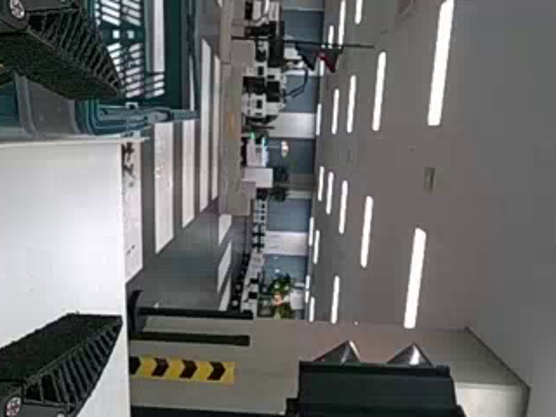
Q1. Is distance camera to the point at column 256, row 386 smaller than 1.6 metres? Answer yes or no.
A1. No.

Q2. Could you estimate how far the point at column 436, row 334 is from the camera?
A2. 3.1 metres.

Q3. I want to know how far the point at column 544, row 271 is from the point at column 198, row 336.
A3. 2.2 metres.

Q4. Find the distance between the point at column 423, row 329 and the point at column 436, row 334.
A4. 0.1 metres.

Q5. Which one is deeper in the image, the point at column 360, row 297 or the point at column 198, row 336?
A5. The point at column 360, row 297.

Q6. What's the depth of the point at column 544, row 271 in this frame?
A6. 2.4 metres.

